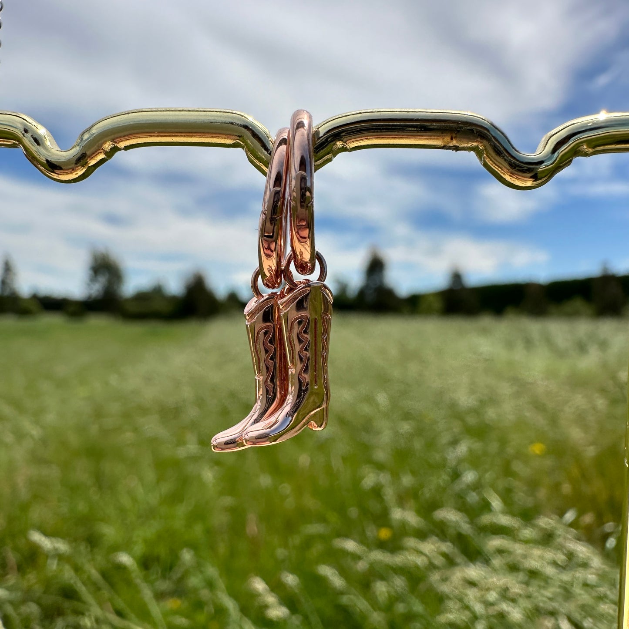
### what depth is the small metal ring at pixel column 290, row 273 at
(Unit: centimeters)
approximately 7.0 centimetres

### What's the length of the vector from the small metal ring at pixel column 290, row 273 to the huggie hoop earring at pixel column 301, row 191? (Unit: centimeters)
approximately 0.7 centimetres

### What's the depth to the huggie hoop earring at pixel column 301, row 191? (Unit: centimeters)
approximately 6.7 centimetres

### Quick check: how far is the surface at column 35, row 147 from the surface at column 623, row 132? (Unit: centimeters)
approximately 5.5 centimetres

### Find the distance between the surface at column 615, row 136 and the camera. (Unit: centimeters)
approximately 7.5 centimetres

### Compute the depth of the surface at column 308, row 251 in camera coordinates. (Unit: centimeters)
approximately 6.7 centimetres

### Can you tell how far the surface at column 35, row 147 is from the camera? (Unit: centimeters)
approximately 7.5 centimetres

